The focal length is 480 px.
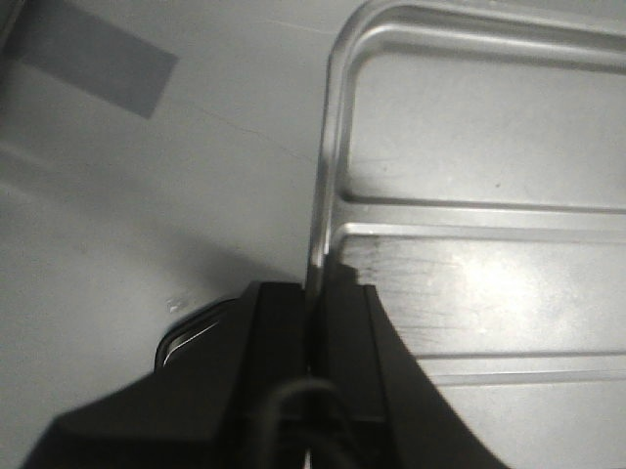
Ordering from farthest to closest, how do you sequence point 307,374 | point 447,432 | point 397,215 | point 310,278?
point 397,215 > point 310,278 > point 307,374 > point 447,432

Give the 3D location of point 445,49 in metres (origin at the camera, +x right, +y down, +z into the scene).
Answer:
(0.041, -0.046, 0.137)

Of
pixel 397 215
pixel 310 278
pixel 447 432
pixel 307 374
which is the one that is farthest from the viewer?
pixel 397 215

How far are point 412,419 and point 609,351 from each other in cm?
13.8

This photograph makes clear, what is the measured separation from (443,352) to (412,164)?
61mm

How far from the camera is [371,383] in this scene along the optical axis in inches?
3.03

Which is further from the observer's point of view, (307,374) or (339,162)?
(339,162)

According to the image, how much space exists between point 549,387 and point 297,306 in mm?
113

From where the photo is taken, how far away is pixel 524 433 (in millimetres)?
168

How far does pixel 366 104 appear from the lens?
139 mm

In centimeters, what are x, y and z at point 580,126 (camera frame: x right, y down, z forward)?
(8.6, -2.7, 15.1)

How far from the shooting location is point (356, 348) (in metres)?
0.087

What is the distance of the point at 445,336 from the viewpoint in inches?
6.05

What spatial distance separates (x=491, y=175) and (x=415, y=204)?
0.082 feet

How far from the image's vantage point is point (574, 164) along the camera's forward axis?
0.497ft

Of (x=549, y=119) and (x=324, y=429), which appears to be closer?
(x=324, y=429)

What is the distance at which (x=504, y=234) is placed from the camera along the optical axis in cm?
15.2

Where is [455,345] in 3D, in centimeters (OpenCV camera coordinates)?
(4.9, 4.2, 15.5)

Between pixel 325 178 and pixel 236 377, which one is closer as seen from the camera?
pixel 236 377

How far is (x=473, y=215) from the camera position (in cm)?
14.9

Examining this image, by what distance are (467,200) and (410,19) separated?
0.183 feet

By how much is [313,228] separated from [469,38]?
0.230 feet

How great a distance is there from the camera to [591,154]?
0.153 metres
